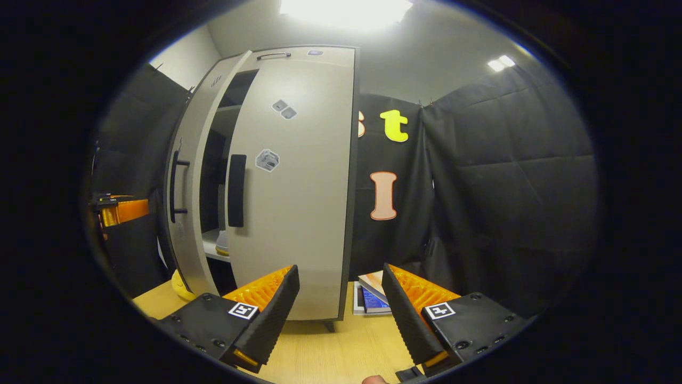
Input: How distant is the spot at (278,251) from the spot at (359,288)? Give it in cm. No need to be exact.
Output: About 66 centimetres.
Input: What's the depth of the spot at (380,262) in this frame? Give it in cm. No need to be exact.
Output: About 102 centimetres.
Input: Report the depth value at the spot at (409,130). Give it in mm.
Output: About 1034 millimetres.
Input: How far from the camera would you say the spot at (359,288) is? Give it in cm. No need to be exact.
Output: Somewhere near 72 centimetres.
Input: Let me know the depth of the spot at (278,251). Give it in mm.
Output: Roughly 241 millimetres from the viewpoint.
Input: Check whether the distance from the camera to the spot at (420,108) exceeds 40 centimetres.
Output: Yes
